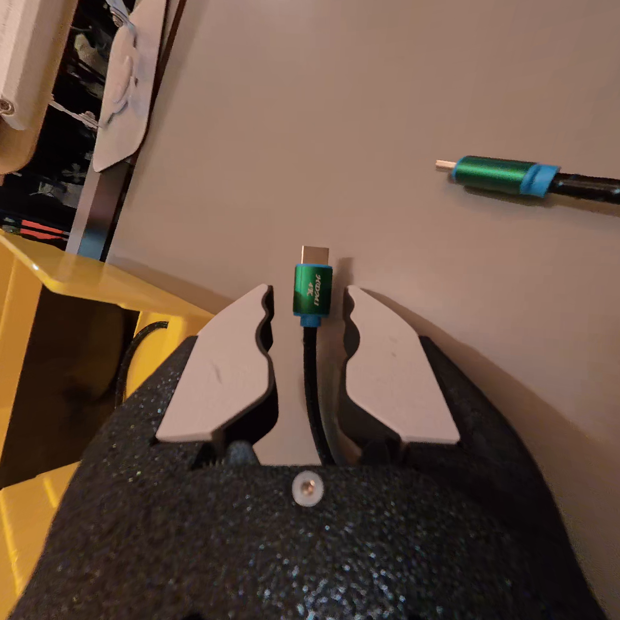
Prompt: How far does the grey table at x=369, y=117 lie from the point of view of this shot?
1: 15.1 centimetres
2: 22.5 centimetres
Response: 1

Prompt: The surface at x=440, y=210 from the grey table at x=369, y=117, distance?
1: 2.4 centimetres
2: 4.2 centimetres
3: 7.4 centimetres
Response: 3

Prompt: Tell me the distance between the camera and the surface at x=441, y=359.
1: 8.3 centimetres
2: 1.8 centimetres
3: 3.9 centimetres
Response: 1

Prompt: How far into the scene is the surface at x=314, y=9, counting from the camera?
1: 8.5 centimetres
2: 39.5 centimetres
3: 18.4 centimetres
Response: 3

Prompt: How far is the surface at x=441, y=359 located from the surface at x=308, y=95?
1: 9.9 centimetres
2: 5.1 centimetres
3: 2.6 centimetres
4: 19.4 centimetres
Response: 4

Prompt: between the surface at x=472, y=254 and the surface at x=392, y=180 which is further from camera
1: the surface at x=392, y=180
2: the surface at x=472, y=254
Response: 1

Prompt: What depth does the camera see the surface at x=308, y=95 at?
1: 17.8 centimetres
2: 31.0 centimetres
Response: 1

